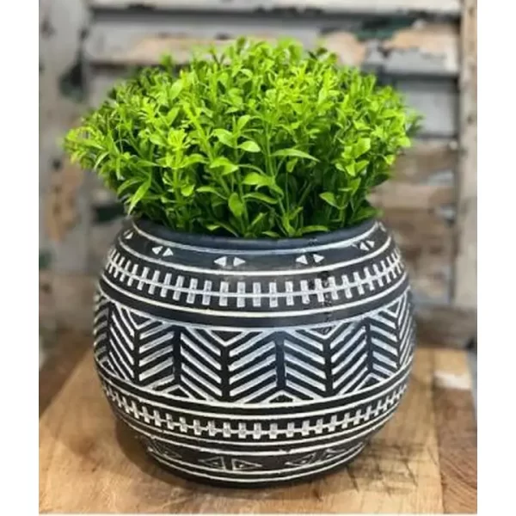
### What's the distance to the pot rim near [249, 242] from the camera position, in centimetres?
75.5 centimetres.

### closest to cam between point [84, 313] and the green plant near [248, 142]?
The green plant near [248, 142].

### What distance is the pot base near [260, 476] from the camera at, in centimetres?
78.6 centimetres.

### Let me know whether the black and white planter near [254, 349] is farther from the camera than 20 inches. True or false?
True.

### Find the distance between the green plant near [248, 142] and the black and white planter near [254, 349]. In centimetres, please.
11.2 centimetres.

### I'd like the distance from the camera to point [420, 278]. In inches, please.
39.2 inches.

